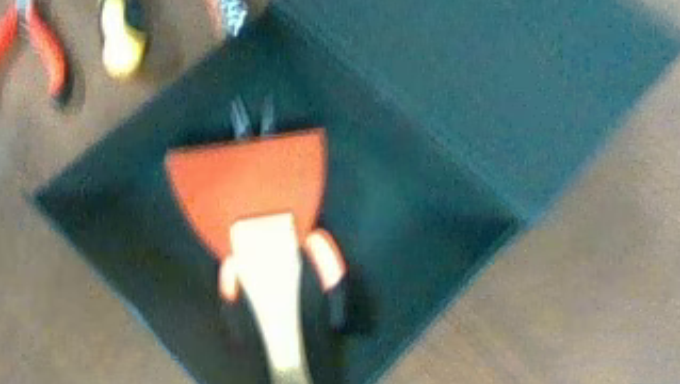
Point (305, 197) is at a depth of 0.425 meters.
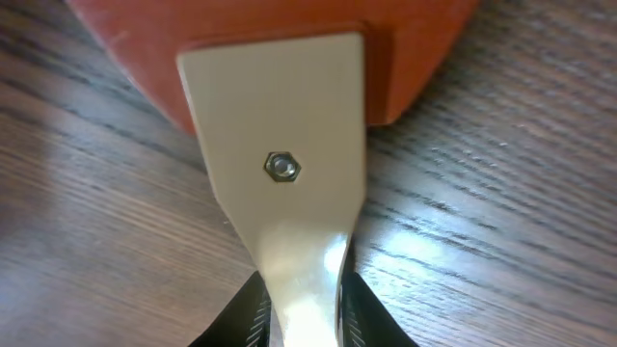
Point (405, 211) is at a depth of 0.086 meters.
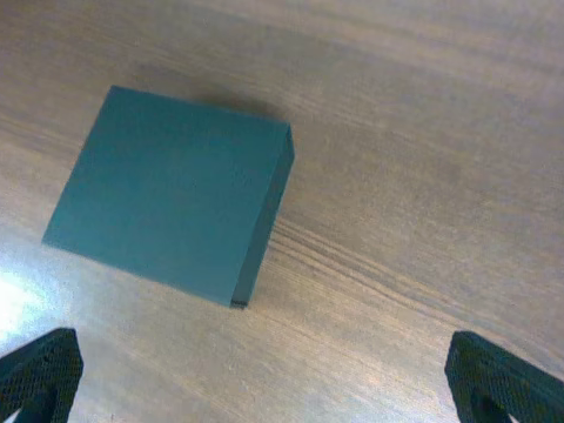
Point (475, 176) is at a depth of 0.426 meters.
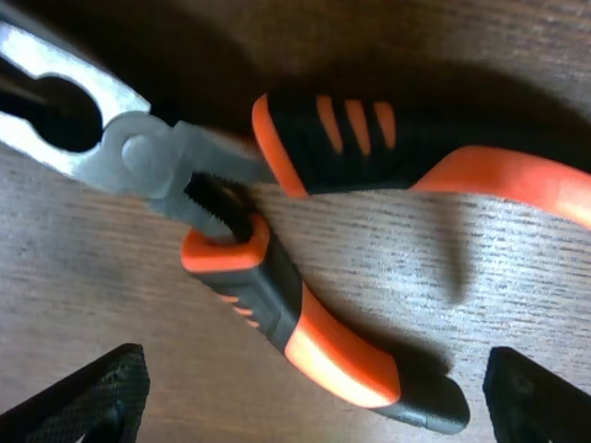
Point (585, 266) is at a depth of 0.096 meters.
